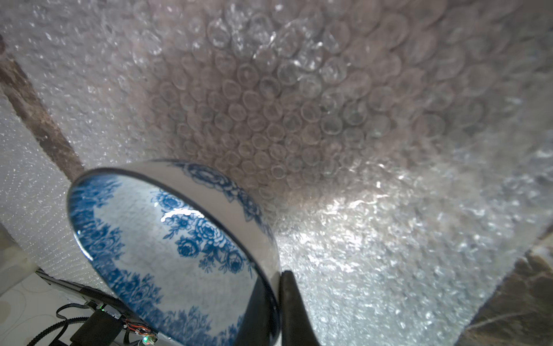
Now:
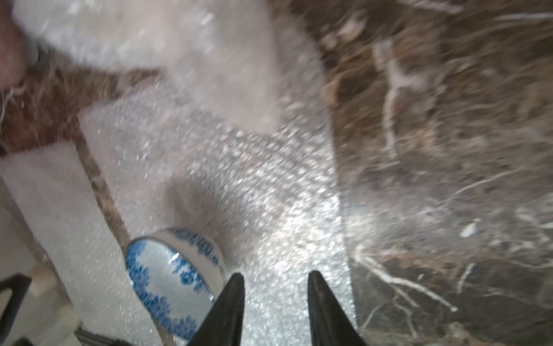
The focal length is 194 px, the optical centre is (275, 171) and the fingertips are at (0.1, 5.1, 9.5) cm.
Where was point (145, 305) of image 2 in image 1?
[120, 286]
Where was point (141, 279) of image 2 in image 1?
[106, 248]
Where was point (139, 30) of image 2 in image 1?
out of view
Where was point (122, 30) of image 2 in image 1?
out of view
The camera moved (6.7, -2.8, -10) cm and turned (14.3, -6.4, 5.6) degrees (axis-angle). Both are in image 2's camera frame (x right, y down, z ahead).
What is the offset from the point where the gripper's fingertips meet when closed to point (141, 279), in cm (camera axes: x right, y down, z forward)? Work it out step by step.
Match in image 1: (106, 248)
Lens distortion: small, but non-square pixels can throw off triangulation
Depth by eye: about 21.0 cm
Right of the camera: about -14.6 cm
Down from the camera: about 10.9 cm
From the fingertips = (right, down, depth) - fingertips = (-14.6, 10.9, 21.0) - (0.1, 5.1, 9.5) = (-14.7, 5.8, 11.5) cm
Between the fingers? no
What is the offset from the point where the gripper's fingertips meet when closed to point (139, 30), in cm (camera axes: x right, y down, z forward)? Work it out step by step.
Match in image 1: out of view, so can't triangulate
Depth by eye: about 9.2 cm
Right of the camera: about -6.5 cm
Down from the camera: about -6.3 cm
From the fingertips = (right, down, depth) - fingertips = (-6.5, -6.3, 9.2) - (0.1, 5.1, 9.5) = (-6.6, -11.4, -0.3) cm
Between the fingers? no
